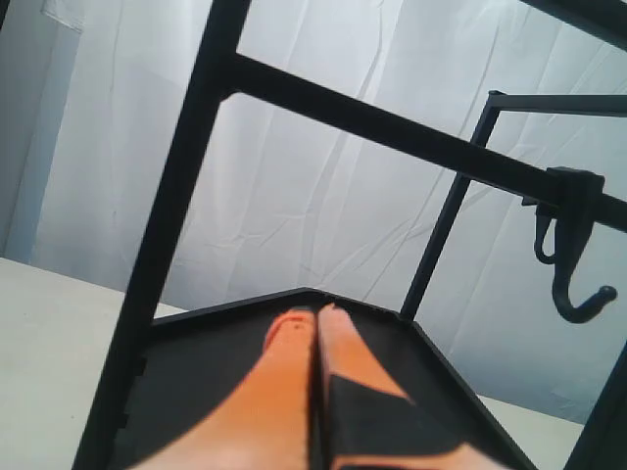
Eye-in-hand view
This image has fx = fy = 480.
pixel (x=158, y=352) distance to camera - 31.9 cm.
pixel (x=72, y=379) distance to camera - 45.0 cm.
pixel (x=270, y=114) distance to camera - 67.8 cm.
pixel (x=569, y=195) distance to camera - 24.9 cm.
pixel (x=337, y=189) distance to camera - 71.1 cm.
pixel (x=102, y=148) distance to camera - 67.6 cm.
